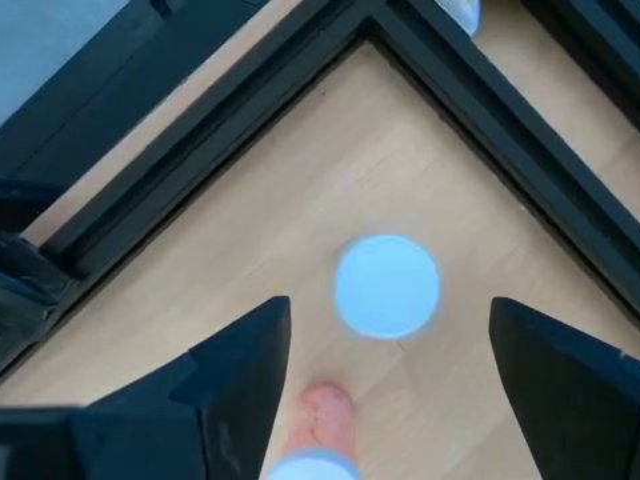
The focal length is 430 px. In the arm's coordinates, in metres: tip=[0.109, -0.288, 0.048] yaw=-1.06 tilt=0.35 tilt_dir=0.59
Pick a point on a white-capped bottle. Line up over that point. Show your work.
White-capped bottle: pixel (387, 286)
Going straight down, the gripper lands at: (400, 313)
Error right in the picture ≈ -0.004 m
Error up in the picture ≈ 0.008 m
Picture right, in the arm's axes = (cos(yaw), sin(yaw)) = (cos(-1.06), sin(-1.06)) = (0.489, -0.872)
Picture up, in the arm's axes = (-sin(yaw), cos(yaw)) = (0.872, 0.489)
Move = error right * picture right + error up * picture up = -0.004 * (0.489, -0.872) + 0.008 * (0.872, 0.489) = (0.005, 0.007) m
New position = tip + move = (0.109, -0.288) + (0.005, 0.007) = (0.114, -0.281) m
Distance to move = sqrt(0.005^2 + 0.007^2) = 0.009 m
Lined up to begin with (within 0.02 m)? 0.009 < 0.02, so yes
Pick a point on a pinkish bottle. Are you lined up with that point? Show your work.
Pinkish bottle: pixel (319, 430)
Going straight down, the gripper lands at: (400, 313)
Error right in the picture ≈ -0.026 m
Error up in the picture ≈ -0.048 m
Picture right, in the arm's axes = (cos(yaw), sin(yaw)) = (cos(-1.06), sin(-1.06)) = (0.489, -0.872)
Picture up, in the arm's axes = (-sin(yaw), cos(yaw)) = (0.872, 0.489)
Move = error right * picture right + error up * picture up = -0.026 * (0.489, -0.872) + (-0.048) * (0.872, 0.489) = (-0.055, -0.001) m
New position = tip + move = (0.109, -0.288) + (-0.055, -0.001) = (0.054, -0.289) m
Distance to move = sqrt((-0.055)^2 + (-0.001)^2) = 0.055 m
Lined up (within 0.02 m)? 0.055 >= 0.02, so no
